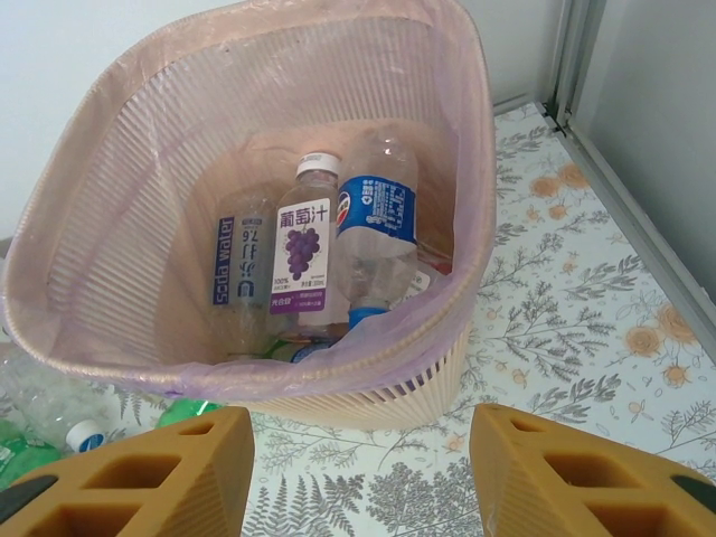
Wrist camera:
1. The pink liner at x=101, y=190: how far in front of the fingers, along the direction the hand points? (Unit: m) A rough figure will do.
0.22 meters
2. Given the gripper's current pointing direction, how far ahead of the fingertips is the soda bottle at x=229, y=263? (Unit: m) A rough figure will do.
0.26 meters
3. For alignment with the grape-juice bottle at x=302, y=241, what lateral step should the arm take? (Unit: m) A rough figure will do.
left: 0.05 meters
4. aligned with the blue-wrapped bottle at x=377, y=218 within 0.022 meters? Yes or no?
no
5. How far must you still advance to be level with the blue-wrapped bottle at x=377, y=218? (Unit: m) A rough figure will do.
0.22 meters
6. how far do the fingers have to go forward to get to the grape-juice bottle at x=302, y=241
(Unit: m) A rough figure will do.
0.26 meters
7. Which way must you shift to be aligned with the pink liner at x=101, y=190: left or right?
left
